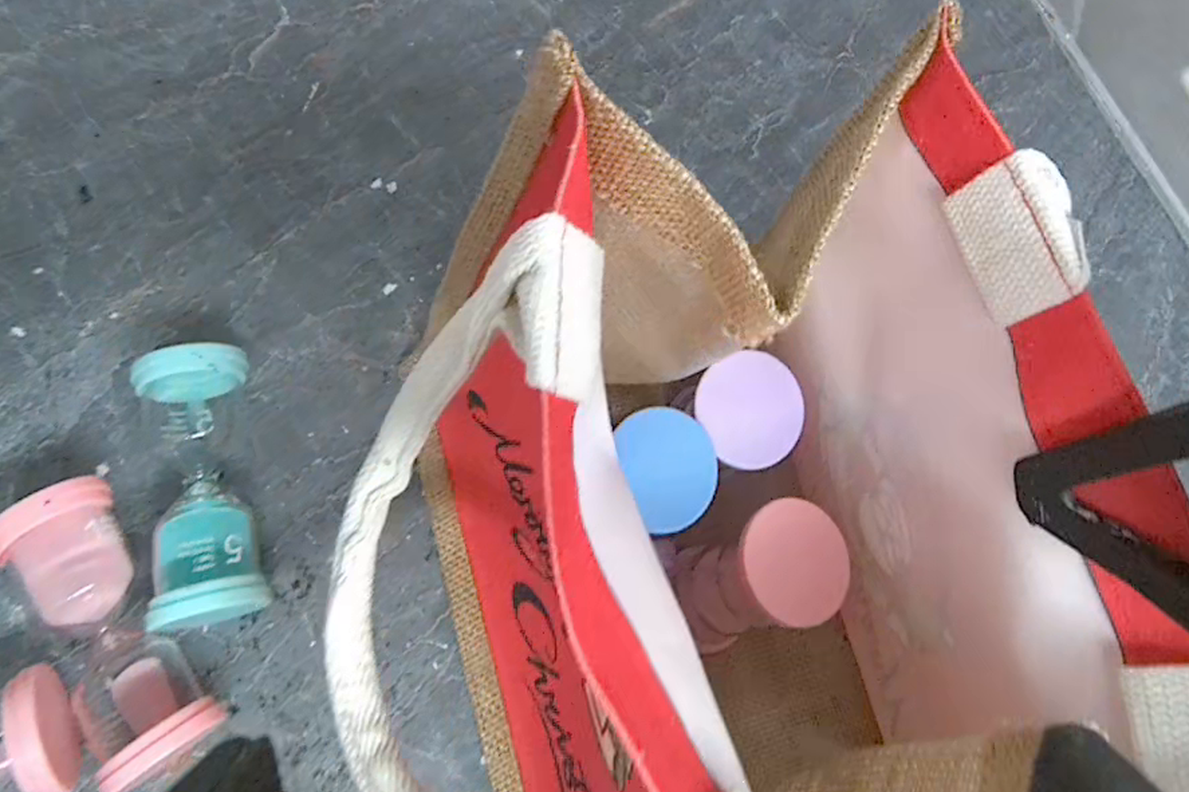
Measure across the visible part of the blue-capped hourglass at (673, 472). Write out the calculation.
Physical span ≈ 4.2 cm
Edges: (648, 409), (694, 525)
Apparent span = √((694 - 648)² + (525 - 409)²) = 125 px
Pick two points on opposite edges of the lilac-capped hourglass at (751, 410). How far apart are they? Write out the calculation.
Physical span ≈ 4.0 cm
Edges: (709, 435), (799, 384)
Apparent span = √((799 - 709)² + (435 - 384)²) = 103 px
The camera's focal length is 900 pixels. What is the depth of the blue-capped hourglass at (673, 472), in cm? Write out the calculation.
Depth = focal length × physical span / apparent span = 900 × 4.2 / 125 = 30.2 cm
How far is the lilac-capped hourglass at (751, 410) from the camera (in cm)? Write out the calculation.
Depth = focal length × physical span / apparent span = 900 × 4.0 / 103 = 35.0 cm
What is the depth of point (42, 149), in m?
0.418
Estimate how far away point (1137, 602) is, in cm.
23.4
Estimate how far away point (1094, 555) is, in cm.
22.8
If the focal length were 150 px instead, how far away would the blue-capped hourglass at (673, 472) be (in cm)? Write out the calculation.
Depth = focal length × physical span / apparent span = 150 × 4.2 / 125 = 5.0 cm
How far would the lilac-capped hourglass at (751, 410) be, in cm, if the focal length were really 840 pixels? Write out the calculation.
Depth = focal length × physical span / apparent span = 840 × 4.0 / 103 = 32.6 cm
